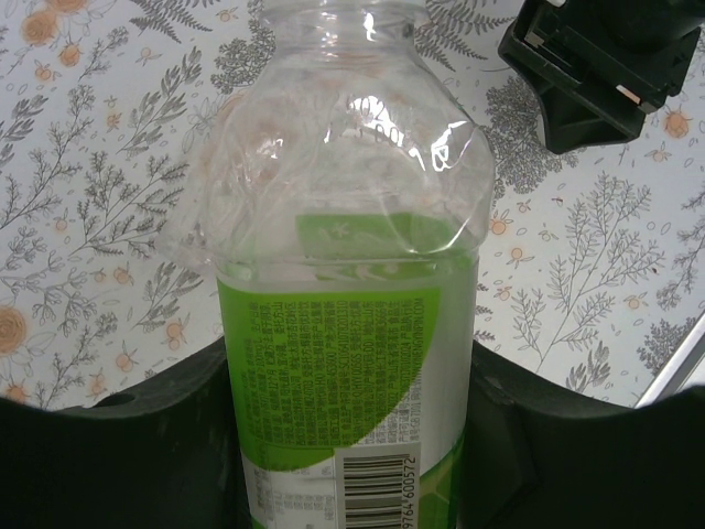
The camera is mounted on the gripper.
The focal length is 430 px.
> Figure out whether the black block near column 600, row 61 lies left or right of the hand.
right
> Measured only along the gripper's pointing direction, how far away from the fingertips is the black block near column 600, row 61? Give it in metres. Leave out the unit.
0.154
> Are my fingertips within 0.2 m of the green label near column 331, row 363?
yes
